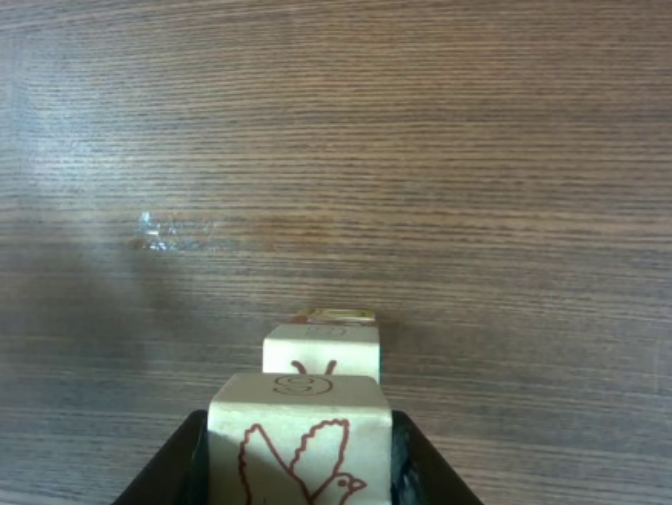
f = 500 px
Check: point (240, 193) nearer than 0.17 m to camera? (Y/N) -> N.
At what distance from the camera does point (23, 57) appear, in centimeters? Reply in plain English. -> Point (23, 57) sits 23.0 cm from the camera.
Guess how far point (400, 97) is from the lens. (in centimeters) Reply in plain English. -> The distance from the camera to point (400, 97) is 21.8 cm.
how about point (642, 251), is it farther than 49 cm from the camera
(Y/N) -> N.
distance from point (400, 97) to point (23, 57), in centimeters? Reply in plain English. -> The real-world distance between point (400, 97) and point (23, 57) is approximately 18.2 cm.
